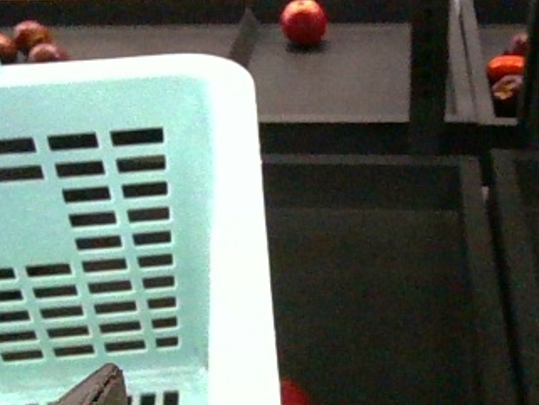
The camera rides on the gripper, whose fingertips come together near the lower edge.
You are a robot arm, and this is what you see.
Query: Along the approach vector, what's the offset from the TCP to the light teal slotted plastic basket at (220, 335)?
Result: 90 millimeters.
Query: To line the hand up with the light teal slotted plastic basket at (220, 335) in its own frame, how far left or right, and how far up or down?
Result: 47 millimeters to the left, then 60 millimeters down.
